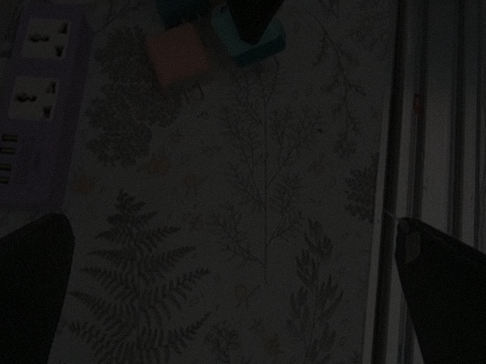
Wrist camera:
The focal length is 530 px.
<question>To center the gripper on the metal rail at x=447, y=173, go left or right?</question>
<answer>Right.</answer>
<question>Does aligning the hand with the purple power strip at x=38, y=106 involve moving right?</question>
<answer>No.</answer>
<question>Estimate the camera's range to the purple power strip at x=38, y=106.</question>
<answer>38.4 cm.</answer>
